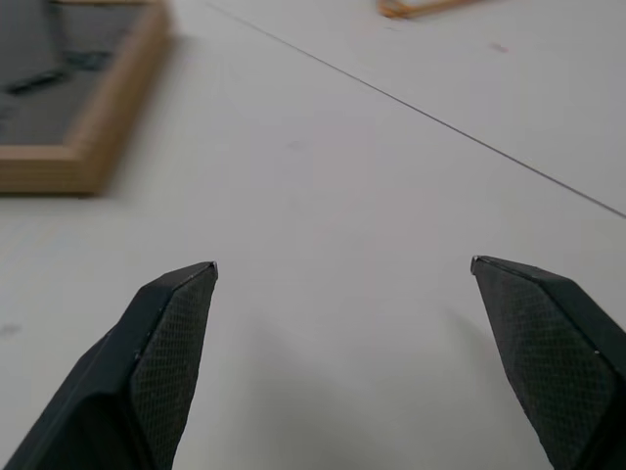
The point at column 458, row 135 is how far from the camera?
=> 21.1 centimeters.
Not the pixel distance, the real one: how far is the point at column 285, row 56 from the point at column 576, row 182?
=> 19.9 centimeters.
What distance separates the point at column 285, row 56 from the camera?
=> 27.4 centimeters.
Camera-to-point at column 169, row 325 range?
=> 6.9 centimeters.
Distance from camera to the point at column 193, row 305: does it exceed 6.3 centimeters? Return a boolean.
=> True
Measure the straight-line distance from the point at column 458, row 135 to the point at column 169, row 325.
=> 19.2 centimeters.
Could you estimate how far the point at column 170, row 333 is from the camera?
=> 7.0 centimeters.
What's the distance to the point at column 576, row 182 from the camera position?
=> 18.8 centimeters.
